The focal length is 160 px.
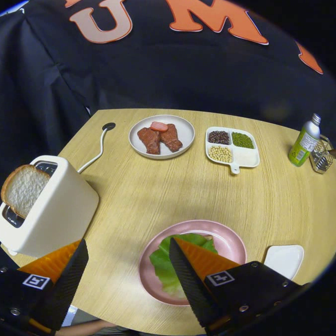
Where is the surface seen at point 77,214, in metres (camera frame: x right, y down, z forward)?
(-0.176, 0.109, 0.276)

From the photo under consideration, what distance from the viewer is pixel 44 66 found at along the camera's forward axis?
520 mm

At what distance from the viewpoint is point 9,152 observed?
503 mm

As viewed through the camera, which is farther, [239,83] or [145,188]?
[239,83]

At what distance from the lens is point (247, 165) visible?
1.279 feet

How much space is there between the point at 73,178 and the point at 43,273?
228 millimetres

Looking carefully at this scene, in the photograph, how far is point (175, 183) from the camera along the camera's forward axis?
0.394 m

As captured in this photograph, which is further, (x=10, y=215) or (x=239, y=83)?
(x=239, y=83)

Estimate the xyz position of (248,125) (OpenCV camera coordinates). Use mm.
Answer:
(308, -178, 529)

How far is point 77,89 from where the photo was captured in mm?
726

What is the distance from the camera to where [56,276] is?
0.189ft

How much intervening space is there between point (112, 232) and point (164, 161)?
0.250 m

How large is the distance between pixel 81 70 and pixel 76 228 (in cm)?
90.5

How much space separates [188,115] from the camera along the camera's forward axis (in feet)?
1.945

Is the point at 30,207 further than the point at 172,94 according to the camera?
No

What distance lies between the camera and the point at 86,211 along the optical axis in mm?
302

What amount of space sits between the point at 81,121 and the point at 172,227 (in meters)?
0.912
